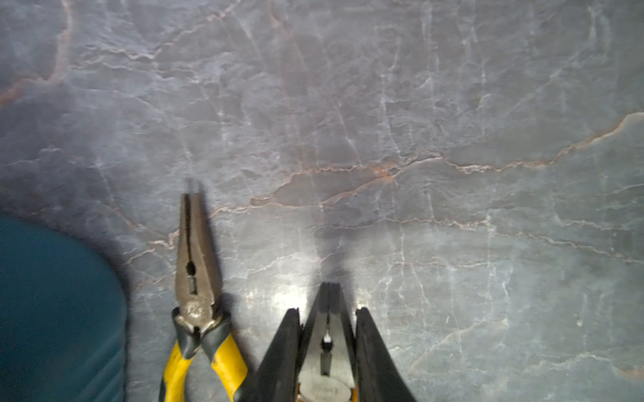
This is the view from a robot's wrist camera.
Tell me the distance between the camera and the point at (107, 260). 5.3 inches.
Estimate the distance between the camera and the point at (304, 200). 4.6 inches.
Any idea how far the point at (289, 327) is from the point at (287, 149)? 2.9 inches.
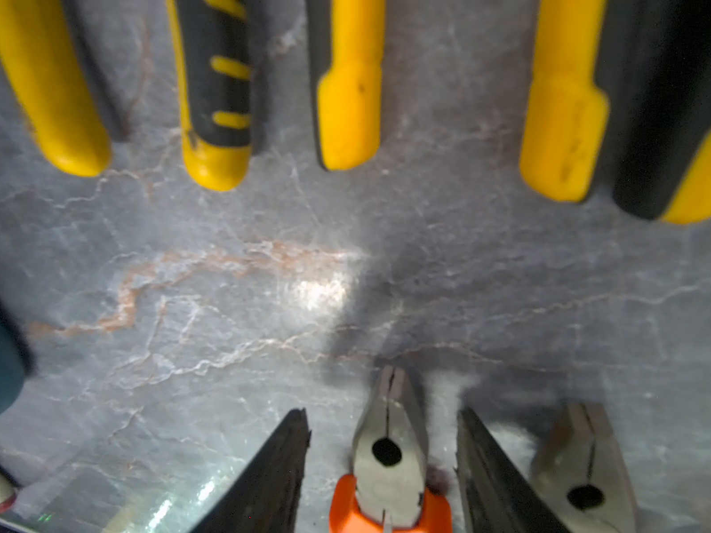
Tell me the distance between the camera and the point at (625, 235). 2.4 inches.
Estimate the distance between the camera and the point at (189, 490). 6.9 inches.
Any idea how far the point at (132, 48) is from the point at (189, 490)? 7.7 inches.
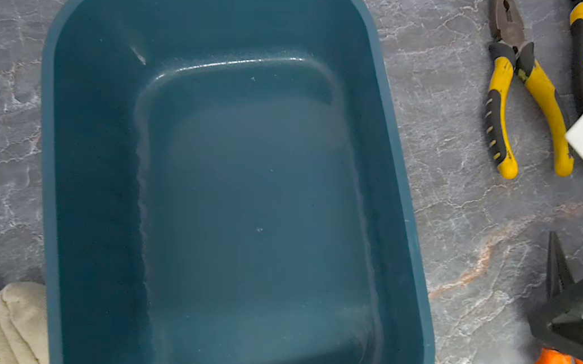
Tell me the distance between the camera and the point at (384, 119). 7.8 inches.
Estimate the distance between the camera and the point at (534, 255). 9.1 inches.
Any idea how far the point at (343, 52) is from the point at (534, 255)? 7.1 inches.
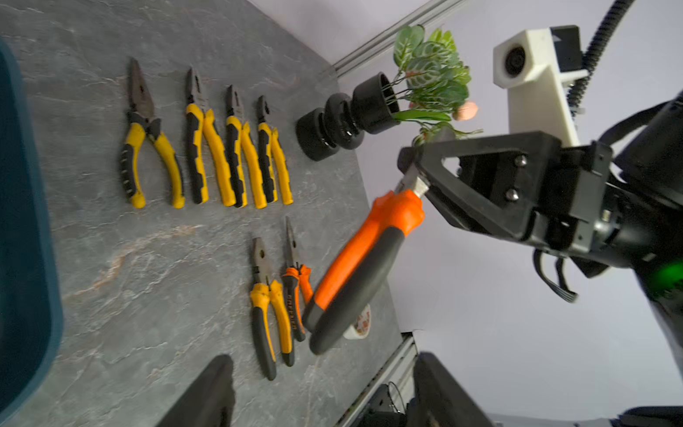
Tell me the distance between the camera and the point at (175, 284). 11.6 inches.
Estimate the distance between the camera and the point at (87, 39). 10.8 inches.
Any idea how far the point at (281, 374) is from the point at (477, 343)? 19.9 inches.
